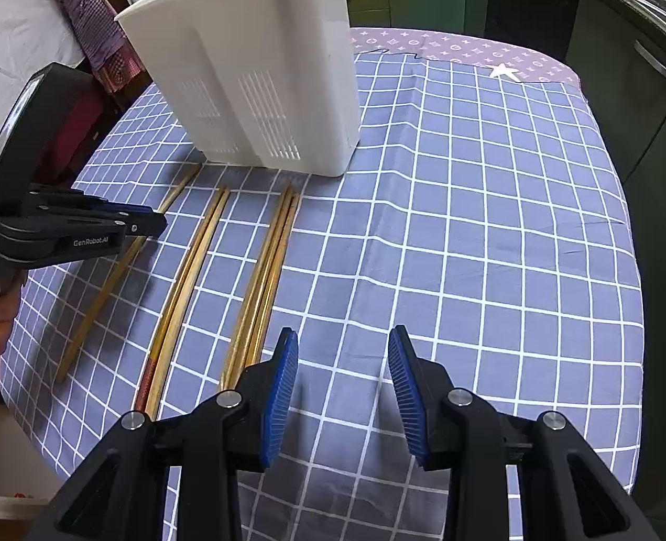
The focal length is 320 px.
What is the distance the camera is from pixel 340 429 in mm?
158

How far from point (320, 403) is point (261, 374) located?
0.273ft

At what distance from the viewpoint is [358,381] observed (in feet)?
0.549

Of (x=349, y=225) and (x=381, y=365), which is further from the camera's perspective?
(x=349, y=225)

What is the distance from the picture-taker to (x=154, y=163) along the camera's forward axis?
280 mm

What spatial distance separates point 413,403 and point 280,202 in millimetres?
174

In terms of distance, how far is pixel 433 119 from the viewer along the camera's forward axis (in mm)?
242

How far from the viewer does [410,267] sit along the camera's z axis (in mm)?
190

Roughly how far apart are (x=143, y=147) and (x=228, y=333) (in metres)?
0.257

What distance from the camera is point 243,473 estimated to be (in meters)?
0.153

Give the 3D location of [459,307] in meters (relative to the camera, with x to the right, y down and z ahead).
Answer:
(0.073, 0.022, 0.175)

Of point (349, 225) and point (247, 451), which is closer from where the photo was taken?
point (247, 451)

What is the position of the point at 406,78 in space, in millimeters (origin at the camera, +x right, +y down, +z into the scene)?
(72, -189, 271)

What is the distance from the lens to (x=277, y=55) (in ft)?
0.449

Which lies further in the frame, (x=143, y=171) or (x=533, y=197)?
(x=143, y=171)

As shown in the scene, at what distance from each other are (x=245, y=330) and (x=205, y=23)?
177 millimetres

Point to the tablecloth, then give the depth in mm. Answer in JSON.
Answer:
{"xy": [500, 208], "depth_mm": 197}

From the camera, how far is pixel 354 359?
173mm
